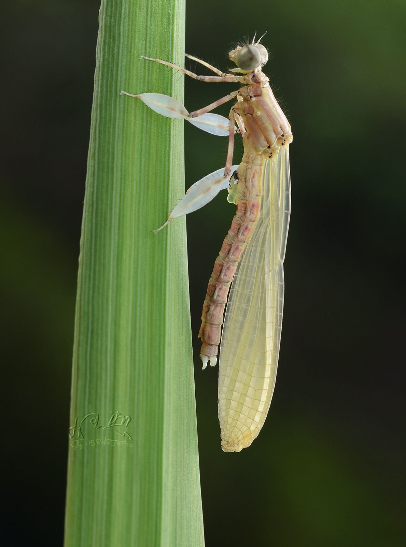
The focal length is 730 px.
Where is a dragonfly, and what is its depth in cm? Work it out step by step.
Pixel: (242, 240)
Edges: (239, 46), (246, 447)
Span in pixels = sqrt((246 - 239)**2 + (447 - 46)**2) = 401 px
True span ~ 2.4 cm
Distance from the camera = focal length * true span / span in pixels = 730 * 2.4 / 401 = 4.4 cm
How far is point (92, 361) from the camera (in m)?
0.031
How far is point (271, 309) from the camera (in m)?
0.044
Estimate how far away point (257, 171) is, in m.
0.044
